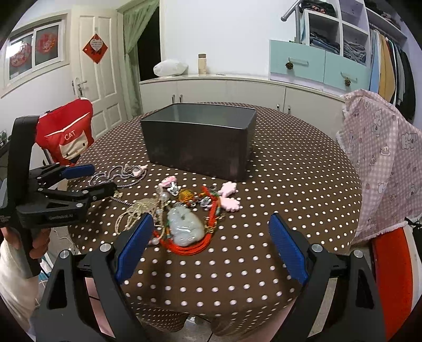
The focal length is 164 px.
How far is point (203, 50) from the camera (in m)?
1.224
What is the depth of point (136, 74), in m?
2.043
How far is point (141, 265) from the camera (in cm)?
11.1
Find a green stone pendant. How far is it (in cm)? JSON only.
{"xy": [184, 226], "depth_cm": 13.7}
